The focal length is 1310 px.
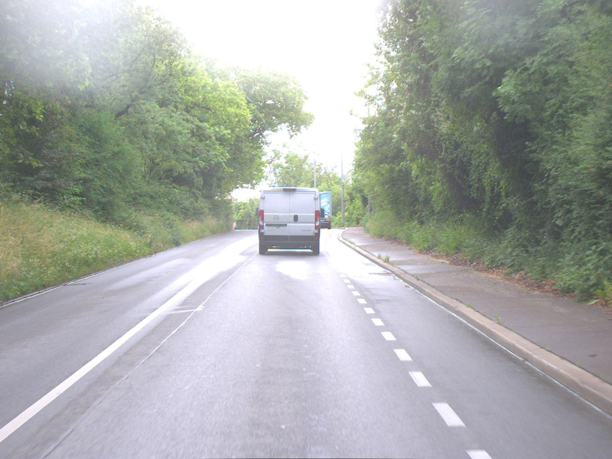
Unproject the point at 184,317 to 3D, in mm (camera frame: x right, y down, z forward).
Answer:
(-1737, 1250, 18802)

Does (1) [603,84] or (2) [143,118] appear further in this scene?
(2) [143,118]

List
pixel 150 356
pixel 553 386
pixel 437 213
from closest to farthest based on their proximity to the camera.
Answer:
pixel 553 386
pixel 150 356
pixel 437 213

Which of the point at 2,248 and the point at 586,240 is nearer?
the point at 586,240

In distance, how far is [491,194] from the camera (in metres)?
31.9

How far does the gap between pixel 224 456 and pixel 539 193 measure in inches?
720

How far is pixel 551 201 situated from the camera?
2400 centimetres

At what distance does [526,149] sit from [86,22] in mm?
11627

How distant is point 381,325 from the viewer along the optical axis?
57.7 feet

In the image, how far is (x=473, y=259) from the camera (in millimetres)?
32631

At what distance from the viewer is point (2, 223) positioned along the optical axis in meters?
30.3

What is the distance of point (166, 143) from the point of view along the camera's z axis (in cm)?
6630

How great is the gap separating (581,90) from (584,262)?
3.06m

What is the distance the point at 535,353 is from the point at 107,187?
36.2 metres

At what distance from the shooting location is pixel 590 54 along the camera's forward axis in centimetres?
2139

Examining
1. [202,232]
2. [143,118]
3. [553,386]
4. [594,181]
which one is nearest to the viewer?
[553,386]

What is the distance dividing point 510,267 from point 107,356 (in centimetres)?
1563

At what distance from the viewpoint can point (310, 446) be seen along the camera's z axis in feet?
28.2

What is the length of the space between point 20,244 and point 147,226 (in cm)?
2335

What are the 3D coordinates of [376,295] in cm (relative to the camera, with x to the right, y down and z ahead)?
(126, 117, 2337)

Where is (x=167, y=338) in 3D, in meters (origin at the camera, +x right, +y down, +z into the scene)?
(-1.65, 1.29, 15.58)

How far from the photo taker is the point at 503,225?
32656 mm

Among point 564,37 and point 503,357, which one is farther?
point 564,37
